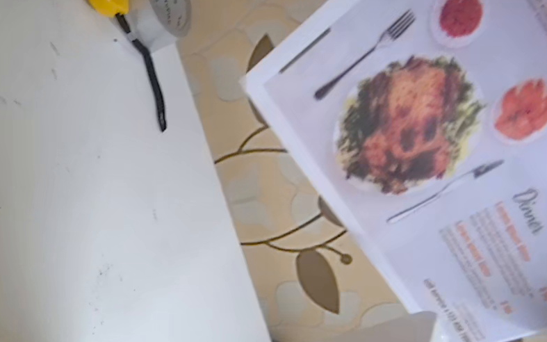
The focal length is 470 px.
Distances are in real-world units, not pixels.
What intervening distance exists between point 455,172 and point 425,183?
1.5 cm

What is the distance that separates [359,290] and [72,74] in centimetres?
51.9

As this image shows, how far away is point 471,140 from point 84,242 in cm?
31.5

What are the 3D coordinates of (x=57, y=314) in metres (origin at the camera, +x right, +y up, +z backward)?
(-0.188, -0.116, -0.367)

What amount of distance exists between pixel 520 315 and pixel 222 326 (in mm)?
404

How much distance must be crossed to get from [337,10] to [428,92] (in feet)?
0.20

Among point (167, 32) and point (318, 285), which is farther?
point (318, 285)

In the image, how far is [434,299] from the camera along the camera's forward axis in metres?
0.29

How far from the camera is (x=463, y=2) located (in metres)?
0.28

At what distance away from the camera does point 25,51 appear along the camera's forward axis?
0.40 m

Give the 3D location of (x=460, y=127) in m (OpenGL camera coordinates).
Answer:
(0.091, 0.017, -0.286)

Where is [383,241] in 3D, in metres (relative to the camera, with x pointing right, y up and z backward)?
(0.060, -0.041, -0.295)

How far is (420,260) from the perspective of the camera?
0.29m

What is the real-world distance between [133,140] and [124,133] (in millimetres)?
17

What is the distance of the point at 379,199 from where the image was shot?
11.42 inches

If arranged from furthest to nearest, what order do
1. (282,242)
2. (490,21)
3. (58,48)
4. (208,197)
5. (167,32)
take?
(282,242) > (208,197) > (167,32) > (58,48) > (490,21)

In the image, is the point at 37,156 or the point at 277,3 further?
the point at 277,3

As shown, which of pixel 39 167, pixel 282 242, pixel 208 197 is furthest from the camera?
pixel 282 242

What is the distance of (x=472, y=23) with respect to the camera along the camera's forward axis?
281 mm

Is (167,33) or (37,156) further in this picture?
(167,33)

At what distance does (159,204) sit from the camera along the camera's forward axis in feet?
1.79

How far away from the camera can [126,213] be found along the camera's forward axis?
1.591 ft

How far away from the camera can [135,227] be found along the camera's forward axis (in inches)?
19.49
